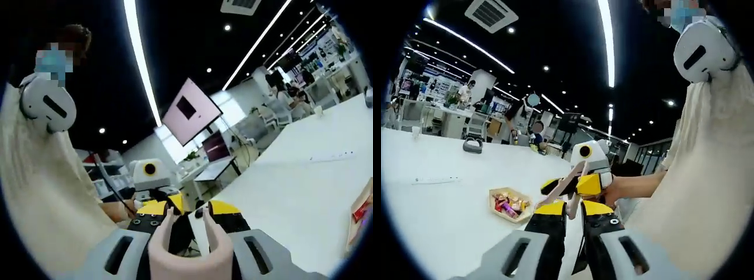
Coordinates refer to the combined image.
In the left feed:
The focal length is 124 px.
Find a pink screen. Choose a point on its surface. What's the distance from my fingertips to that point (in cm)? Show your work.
Where the fingertips would meet: at (198, 194), depth ≈ 12.8 cm
Pink screen: at (189, 111), depth ≈ 94.6 cm
Forward = object depth − fingertip depth = 94.6 − 12.8 = 81.8 cm
Right of the fingertips ≈ 0.0 cm
Down from the fingertips ≈ -31.7 cm
Total distance = √(forward² + right² + down²) = √(81.8² + 0.0² + (-31.7)²) = 87.7 cm
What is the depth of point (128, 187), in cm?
242.0
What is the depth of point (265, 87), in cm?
478.7
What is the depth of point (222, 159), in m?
1.01
